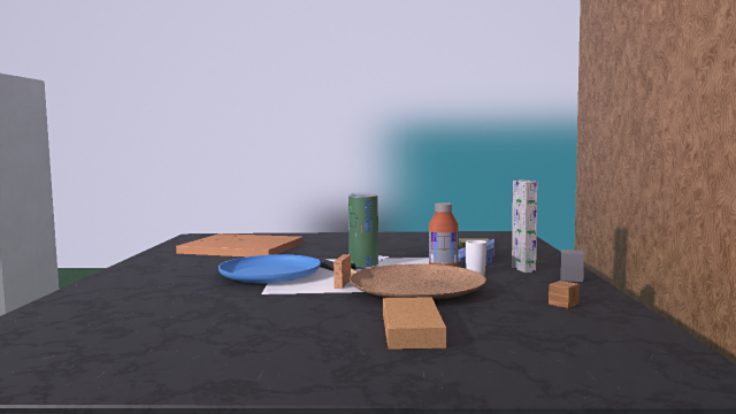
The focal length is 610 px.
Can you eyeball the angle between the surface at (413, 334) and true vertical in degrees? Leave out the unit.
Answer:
2
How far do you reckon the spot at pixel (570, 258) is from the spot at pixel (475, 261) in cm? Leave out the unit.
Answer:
15
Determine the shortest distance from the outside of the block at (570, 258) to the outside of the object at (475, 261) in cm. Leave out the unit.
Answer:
12
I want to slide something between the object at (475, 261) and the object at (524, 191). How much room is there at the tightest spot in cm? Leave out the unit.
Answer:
7
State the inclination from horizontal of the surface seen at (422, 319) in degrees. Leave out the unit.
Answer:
0
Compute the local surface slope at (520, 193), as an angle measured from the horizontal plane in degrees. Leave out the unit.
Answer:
90
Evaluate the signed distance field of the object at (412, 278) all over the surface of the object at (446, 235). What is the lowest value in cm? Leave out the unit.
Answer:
3
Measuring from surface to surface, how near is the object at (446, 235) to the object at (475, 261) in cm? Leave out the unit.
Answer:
2
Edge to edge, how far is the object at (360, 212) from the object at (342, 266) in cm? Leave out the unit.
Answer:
8
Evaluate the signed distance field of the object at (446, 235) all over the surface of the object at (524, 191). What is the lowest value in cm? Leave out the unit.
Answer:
10
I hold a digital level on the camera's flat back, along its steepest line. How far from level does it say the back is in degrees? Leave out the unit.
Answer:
84
